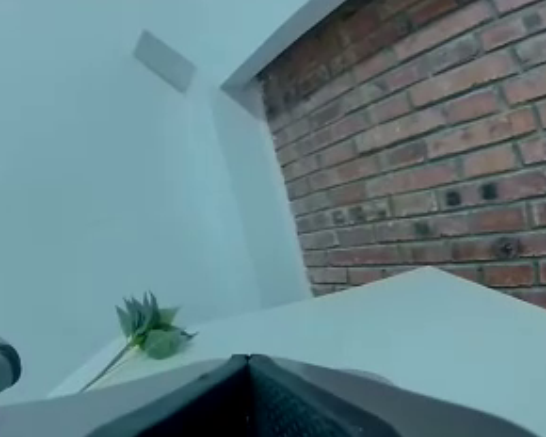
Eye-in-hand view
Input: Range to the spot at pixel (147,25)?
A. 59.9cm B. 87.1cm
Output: B.
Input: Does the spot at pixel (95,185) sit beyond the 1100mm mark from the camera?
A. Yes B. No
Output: B.
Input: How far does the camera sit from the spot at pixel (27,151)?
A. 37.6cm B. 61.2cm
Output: B.
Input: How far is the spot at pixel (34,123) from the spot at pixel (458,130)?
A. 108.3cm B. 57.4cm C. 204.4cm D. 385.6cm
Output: A.
